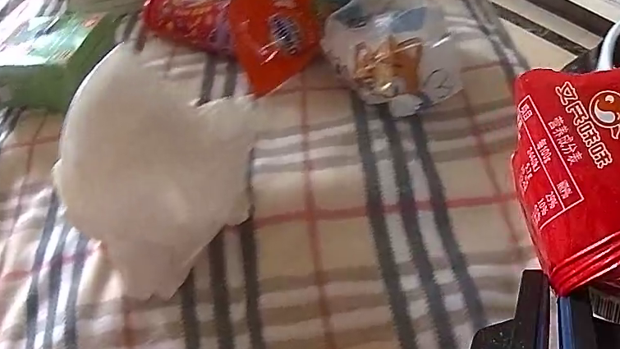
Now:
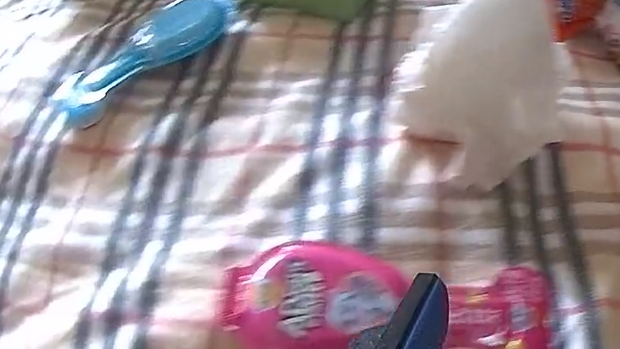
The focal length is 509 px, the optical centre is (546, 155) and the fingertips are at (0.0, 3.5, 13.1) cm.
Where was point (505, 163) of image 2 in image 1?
[179, 263]
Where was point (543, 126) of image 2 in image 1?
[210, 212]
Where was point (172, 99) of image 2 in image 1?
out of view
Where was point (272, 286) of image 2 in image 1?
out of view
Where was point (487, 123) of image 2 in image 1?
[141, 227]
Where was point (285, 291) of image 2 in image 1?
out of view
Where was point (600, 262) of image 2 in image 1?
out of view
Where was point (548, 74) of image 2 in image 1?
[201, 151]
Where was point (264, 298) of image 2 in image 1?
out of view
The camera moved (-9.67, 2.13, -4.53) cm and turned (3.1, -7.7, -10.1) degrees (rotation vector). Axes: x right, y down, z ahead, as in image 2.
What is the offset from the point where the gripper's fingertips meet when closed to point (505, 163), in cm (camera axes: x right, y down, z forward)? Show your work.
Same point in image 1: (179, 263)
Lens distortion: too large to triangulate
Estimated depth: about 19.5 cm
Right of the camera = (x - centre x) * depth / focal length = (505 - 546) * 19.5 / 509 = -1.6 cm
Down from the camera = (y - centre y) * depth / focal length = (163 - 155) * 19.5 / 509 = 0.3 cm
From the fingertips = (right, down, depth) - fingertips = (-1.6, 0.3, 19.5) - (0.0, 3.5, 13.1) = (-1.6, -3.2, 6.4) cm
Between the fingers? no
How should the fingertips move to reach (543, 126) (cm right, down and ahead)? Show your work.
Same point in image 1: (210, 212)
Lens distortion: too large to triangulate
Estimated depth: about 20.2 cm
Right of the camera = (x - centre x) * depth / focal length = (543 - 546) * 20.2 / 509 = -0.1 cm
Down from the camera = (y - centre y) * depth / focal length = (126 - 155) * 20.2 / 509 = -1.2 cm
From the fingertips = (right, down, depth) - fingertips = (-0.1, -1.2, 20.2) - (0.0, 3.5, 13.1) = (-0.1, -4.7, 7.1) cm
Between the fingers? no
